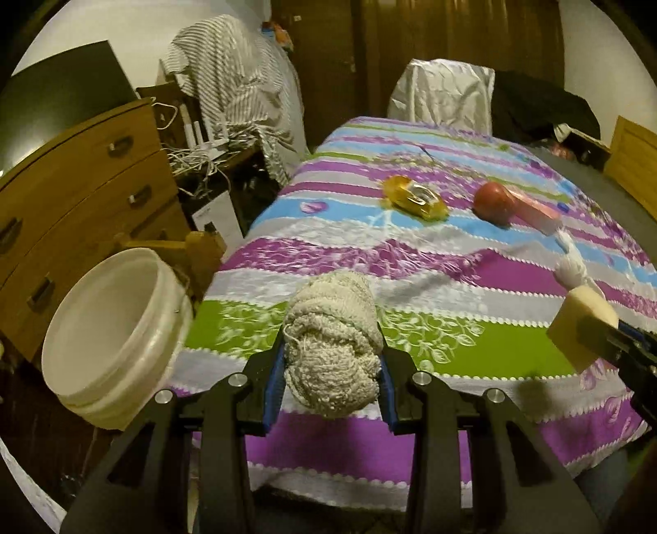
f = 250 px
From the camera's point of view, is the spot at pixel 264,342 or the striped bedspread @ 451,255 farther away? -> striped bedspread @ 451,255
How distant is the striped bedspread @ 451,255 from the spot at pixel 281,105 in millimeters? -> 1629
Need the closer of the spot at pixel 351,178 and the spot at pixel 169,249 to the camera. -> spot at pixel 169,249
